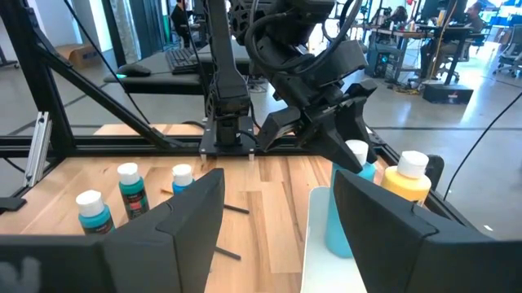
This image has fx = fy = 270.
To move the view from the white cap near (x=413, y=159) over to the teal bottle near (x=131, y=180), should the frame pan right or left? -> Left.
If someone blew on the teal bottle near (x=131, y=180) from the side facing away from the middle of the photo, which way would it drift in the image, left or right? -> Right.
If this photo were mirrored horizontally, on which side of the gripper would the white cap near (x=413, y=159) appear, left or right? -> Left.
